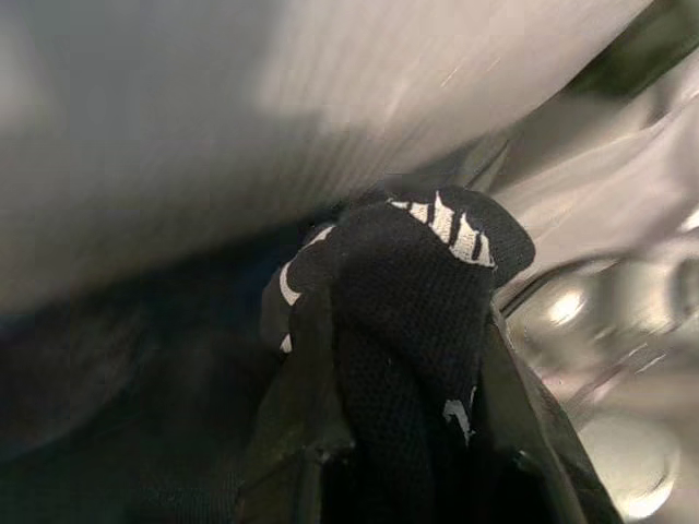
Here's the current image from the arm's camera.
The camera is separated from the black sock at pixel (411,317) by 6.6 cm.
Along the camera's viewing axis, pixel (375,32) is 13.0 cm out.
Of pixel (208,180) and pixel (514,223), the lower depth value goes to pixel (514,223).
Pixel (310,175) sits 19.6 cm from the camera.
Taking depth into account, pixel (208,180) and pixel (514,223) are 10.8 cm apart.
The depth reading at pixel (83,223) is 14.1 cm.
